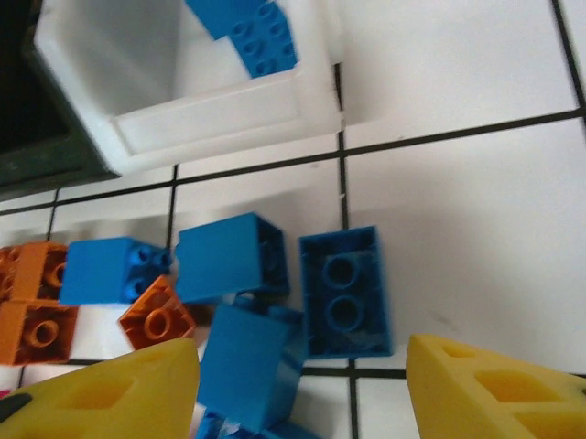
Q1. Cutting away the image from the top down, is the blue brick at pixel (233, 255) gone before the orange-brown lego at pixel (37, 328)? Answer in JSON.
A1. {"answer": "yes"}

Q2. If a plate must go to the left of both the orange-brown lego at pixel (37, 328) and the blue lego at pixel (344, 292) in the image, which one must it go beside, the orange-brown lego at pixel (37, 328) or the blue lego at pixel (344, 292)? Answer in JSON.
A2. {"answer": "the orange-brown lego"}

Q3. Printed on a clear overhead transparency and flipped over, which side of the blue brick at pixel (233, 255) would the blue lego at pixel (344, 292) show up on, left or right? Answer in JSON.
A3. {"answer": "left"}

